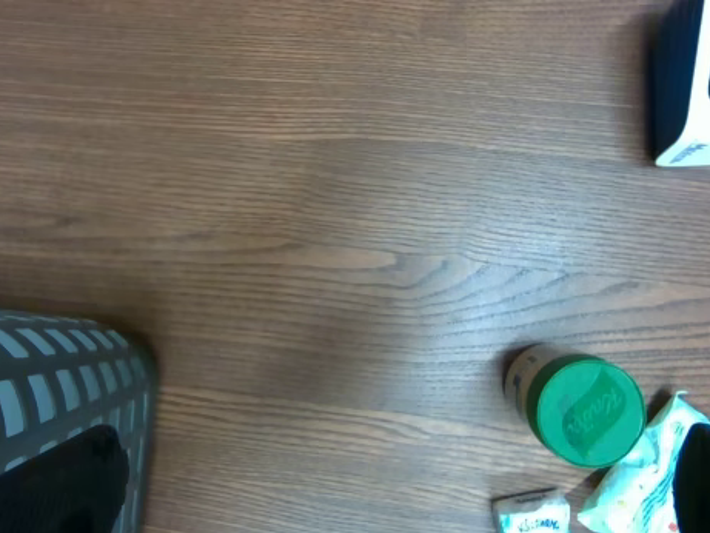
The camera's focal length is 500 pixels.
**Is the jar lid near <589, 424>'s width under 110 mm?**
yes

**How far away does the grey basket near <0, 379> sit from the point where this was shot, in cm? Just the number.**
20.1

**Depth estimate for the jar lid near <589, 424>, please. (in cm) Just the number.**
29.7

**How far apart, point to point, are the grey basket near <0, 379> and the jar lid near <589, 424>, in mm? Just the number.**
300

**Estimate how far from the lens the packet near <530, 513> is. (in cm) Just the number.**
35.3

